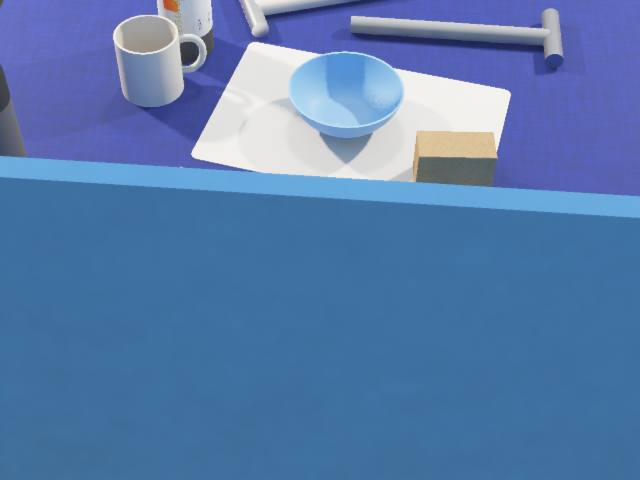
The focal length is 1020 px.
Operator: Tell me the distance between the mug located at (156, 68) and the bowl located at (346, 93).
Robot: 0.27 m
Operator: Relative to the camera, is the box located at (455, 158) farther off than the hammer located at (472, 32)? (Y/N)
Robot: N
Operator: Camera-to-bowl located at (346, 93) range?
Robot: 1.44 m
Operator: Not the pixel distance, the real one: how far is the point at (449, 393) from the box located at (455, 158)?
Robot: 0.49 m
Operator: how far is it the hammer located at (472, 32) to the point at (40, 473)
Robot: 0.90 m
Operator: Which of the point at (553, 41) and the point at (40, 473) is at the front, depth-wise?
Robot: the point at (40, 473)
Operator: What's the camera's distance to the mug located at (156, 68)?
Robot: 1.38 m
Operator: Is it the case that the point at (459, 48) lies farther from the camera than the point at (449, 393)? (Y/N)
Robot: Y
